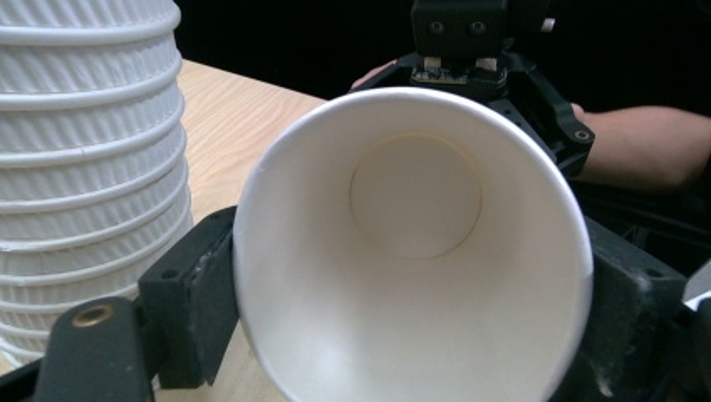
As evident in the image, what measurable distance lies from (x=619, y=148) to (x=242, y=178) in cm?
32.9

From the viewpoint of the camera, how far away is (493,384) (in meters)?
0.077

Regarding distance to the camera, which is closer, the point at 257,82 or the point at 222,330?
the point at 222,330

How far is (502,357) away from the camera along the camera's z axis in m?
0.078

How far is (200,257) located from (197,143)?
33.4 centimetres

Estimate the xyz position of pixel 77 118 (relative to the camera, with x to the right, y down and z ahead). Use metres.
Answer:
(-0.072, -0.022, 0.094)

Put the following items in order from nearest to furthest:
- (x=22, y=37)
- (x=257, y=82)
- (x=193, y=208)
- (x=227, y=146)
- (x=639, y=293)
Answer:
1. (x=639, y=293)
2. (x=22, y=37)
3. (x=193, y=208)
4. (x=227, y=146)
5. (x=257, y=82)

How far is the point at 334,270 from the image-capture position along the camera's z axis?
10.2 centimetres

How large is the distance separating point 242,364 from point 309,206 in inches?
5.77

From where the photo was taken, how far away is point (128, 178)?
0.112m

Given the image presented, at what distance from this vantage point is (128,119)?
104 mm

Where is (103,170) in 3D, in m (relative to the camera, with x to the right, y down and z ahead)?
(-0.074, -0.009, 0.105)

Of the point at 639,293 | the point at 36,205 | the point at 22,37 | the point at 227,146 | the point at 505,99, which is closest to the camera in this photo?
the point at 639,293

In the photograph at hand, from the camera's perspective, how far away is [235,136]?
395mm

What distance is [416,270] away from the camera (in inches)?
4.75

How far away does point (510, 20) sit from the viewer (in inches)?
6.67

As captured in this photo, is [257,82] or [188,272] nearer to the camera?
[188,272]

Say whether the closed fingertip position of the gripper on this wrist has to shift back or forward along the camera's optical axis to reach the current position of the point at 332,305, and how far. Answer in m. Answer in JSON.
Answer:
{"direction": "back", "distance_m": 0.018}

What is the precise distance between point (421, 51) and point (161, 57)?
0.125 meters

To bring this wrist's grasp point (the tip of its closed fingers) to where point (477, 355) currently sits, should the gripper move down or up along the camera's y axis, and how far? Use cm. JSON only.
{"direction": "down", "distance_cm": 2.8}

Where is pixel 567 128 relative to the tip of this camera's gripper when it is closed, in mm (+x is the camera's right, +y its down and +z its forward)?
(80, -39, 40)

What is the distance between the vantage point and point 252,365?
20.0 centimetres

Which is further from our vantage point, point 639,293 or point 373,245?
point 373,245

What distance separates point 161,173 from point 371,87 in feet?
0.390

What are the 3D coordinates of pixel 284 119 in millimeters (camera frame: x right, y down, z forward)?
(-90, -103, 458)

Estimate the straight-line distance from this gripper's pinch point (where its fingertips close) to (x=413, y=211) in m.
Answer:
0.012

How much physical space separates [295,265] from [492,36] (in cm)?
14.5
